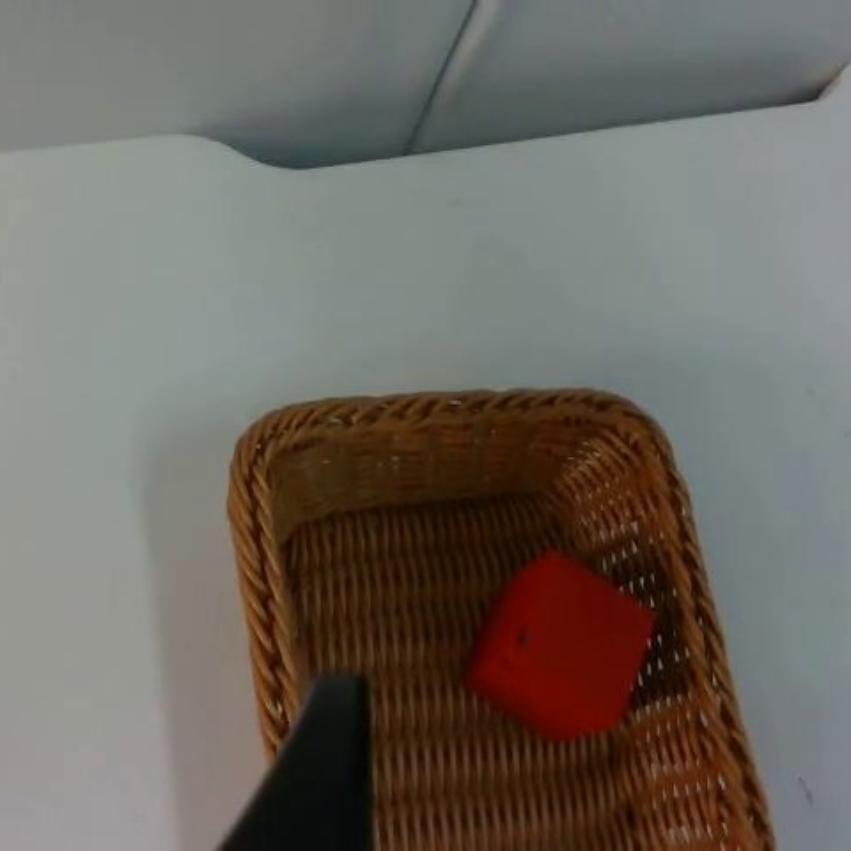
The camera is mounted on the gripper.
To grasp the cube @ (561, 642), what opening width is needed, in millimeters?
Probably around 59 millimeters.
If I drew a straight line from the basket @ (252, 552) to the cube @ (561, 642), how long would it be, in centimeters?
Roughly 11.9 centimeters in a straight line.
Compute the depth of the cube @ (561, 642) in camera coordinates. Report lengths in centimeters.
I'd estimate 40.3 centimeters.
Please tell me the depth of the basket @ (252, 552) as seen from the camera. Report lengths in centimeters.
Approximately 39.1 centimeters.
